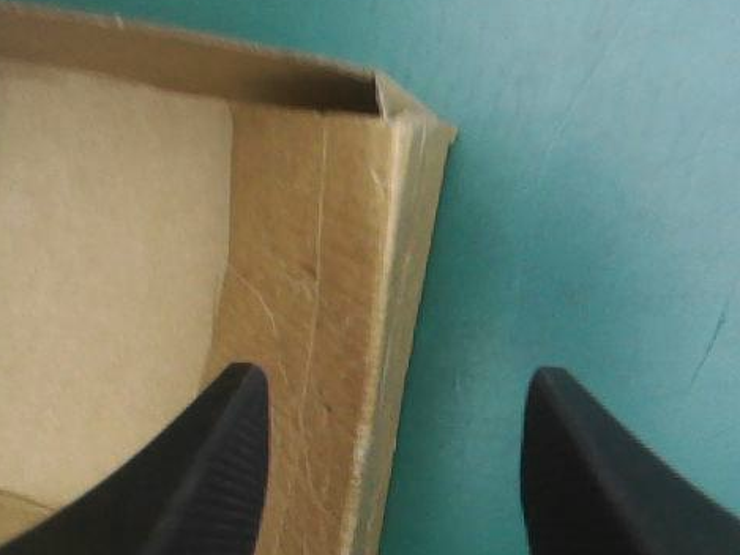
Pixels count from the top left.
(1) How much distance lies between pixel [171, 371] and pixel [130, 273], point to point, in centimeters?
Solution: 4.0
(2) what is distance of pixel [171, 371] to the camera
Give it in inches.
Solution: 11.7
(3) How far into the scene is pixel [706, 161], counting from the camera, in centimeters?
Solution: 25.1
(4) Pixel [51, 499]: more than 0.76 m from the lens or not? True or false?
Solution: false
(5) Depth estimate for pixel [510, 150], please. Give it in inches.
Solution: 10.3
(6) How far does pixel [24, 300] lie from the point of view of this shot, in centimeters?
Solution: 30.5
